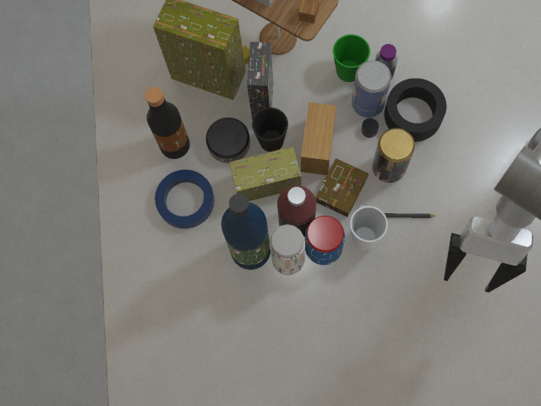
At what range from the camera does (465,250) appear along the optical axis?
3.749ft

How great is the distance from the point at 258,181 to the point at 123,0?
20.77 inches

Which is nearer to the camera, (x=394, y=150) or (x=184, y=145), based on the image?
(x=394, y=150)

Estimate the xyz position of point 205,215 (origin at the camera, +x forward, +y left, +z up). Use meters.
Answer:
(1.441, 0.122, -0.023)

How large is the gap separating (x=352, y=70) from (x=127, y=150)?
46.9 cm

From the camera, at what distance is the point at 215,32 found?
134.8cm

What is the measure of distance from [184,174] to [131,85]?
23.6cm

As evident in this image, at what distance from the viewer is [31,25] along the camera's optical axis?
8.483ft

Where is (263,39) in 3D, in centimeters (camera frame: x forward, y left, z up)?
(156.4, 1.5, 33.6)

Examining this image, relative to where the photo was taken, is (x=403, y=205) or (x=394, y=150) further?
(x=403, y=205)

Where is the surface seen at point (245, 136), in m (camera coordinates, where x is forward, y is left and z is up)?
(1.473, 0.048, 0.128)

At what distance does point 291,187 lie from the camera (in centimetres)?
134.9

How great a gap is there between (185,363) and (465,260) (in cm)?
55.1

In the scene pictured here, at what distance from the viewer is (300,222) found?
1335mm

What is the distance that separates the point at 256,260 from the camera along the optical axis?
4.483ft

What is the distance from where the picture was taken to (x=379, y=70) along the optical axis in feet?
4.621

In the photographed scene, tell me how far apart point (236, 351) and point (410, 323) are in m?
0.322

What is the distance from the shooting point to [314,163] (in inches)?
56.25

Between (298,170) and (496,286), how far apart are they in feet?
1.346

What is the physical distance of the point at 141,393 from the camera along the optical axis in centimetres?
137.0

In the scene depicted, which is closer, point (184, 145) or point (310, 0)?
point (310, 0)
